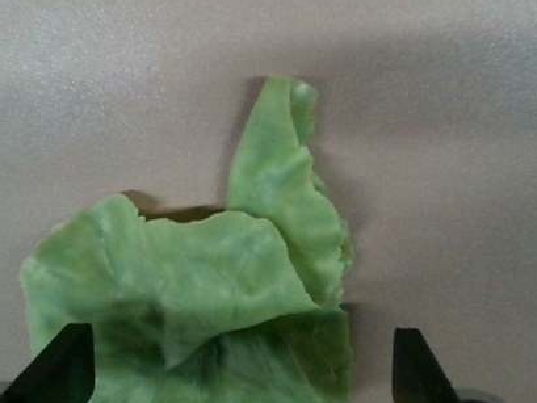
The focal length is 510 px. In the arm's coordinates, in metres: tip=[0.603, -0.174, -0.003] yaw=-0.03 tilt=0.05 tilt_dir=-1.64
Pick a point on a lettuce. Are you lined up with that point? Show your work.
Lettuce: at (200, 347)
Going straight down, the gripper lands at: (244, 352)
Offset right in the picture ≈ -0.014 m
Offset up in the picture ≈ 0.004 m
Picture right, in the arm's axes = (cos(yaw), sin(yaw)) = (cos(-0.03), sin(-0.03)) = (1.000, -0.030)
Picture up, in the arm's axes = (-sin(yaw), cos(yaw)) = (0.030, 1.000)
Move = offset right * picture right + offset up * picture up = -0.014 * (1.000, -0.030) + 0.004 * (0.030, 1.000) = (-0.014, 0.004) m
Goal = tip + move = (0.603, -0.174) + (-0.014, 0.004) = (0.589, -0.170) m
Length of the move = sqrt((-0.014)^2 + 0.004^2) = 0.015 m
Lined up (within 0.02 m)? 0.015 < 0.02, so yes
